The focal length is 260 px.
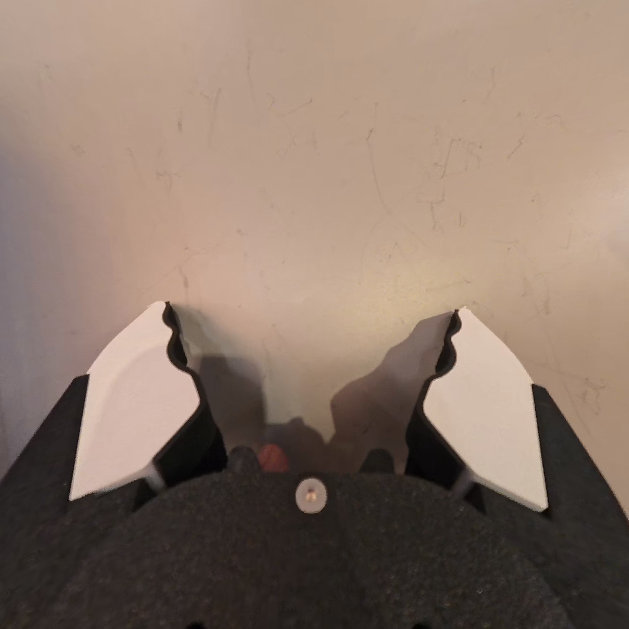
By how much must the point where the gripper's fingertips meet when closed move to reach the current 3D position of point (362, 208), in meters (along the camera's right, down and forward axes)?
(0.027, -0.047, -0.003)

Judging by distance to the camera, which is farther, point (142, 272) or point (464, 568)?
point (142, 272)

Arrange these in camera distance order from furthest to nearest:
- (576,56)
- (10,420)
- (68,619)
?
1. (576,56)
2. (10,420)
3. (68,619)

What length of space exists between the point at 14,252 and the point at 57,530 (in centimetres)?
15.6

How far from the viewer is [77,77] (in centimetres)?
14.6

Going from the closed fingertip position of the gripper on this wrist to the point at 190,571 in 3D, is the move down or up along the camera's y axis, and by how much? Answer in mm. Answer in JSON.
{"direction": "down", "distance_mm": 49}

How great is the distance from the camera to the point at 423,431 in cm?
6.9

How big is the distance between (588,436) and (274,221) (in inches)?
7.50

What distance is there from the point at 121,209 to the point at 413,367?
172 millimetres

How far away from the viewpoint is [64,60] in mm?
147

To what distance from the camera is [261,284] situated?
136 millimetres

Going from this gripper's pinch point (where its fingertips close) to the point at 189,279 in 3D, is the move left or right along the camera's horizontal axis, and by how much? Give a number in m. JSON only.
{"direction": "left", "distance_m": 0.063}

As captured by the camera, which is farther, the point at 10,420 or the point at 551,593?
the point at 10,420

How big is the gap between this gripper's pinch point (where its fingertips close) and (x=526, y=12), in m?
0.209

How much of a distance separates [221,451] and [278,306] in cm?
7.5

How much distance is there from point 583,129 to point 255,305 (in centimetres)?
20.5

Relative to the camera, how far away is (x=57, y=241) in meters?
0.136

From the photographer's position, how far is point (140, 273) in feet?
0.445

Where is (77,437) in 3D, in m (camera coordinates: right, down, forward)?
(-0.055, 0.029, 0.062)

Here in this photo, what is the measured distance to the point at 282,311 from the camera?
0.442 ft

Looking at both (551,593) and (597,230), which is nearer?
(551,593)

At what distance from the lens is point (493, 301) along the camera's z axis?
137 mm

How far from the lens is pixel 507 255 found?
13.9 centimetres

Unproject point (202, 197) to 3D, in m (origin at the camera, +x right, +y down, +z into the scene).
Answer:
(-0.060, -0.062, 0.140)

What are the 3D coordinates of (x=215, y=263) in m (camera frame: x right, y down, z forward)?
(-0.051, -0.026, 0.137)

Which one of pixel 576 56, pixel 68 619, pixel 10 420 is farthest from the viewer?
pixel 576 56

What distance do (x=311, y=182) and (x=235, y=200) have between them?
0.042 meters
